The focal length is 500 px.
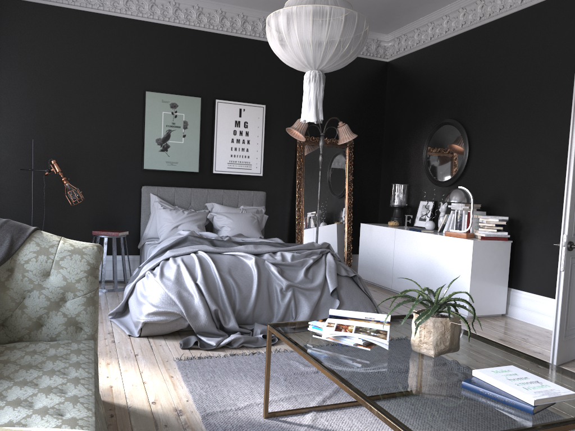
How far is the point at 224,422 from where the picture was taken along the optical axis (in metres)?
2.80

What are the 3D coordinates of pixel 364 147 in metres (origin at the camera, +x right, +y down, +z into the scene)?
(1.26, -1.28, 8.16)

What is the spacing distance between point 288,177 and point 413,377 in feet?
19.0

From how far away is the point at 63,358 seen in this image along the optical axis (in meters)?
2.47

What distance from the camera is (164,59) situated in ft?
22.5

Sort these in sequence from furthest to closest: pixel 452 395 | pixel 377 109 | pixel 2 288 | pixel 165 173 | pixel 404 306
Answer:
1. pixel 377 109
2. pixel 165 173
3. pixel 404 306
4. pixel 2 288
5. pixel 452 395

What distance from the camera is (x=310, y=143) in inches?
305

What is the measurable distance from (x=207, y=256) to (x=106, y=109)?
314 centimetres

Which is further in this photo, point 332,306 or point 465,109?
point 465,109

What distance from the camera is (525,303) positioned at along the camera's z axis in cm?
555

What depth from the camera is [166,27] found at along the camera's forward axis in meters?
6.84

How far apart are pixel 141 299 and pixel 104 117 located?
326 cm

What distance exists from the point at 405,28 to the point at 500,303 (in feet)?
14.4

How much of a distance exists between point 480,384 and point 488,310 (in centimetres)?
393

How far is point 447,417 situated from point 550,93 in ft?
15.5

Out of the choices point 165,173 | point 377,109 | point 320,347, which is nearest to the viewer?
point 320,347

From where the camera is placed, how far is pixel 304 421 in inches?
113

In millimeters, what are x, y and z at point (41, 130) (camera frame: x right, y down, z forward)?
(-3149, -1215, 6368)

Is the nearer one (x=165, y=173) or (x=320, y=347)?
(x=320, y=347)

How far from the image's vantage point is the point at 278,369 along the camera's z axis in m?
3.67

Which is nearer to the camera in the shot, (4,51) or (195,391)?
(195,391)

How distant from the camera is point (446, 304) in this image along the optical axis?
2.46 meters

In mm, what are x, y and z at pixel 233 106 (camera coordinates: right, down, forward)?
(-787, -1723, 7233)
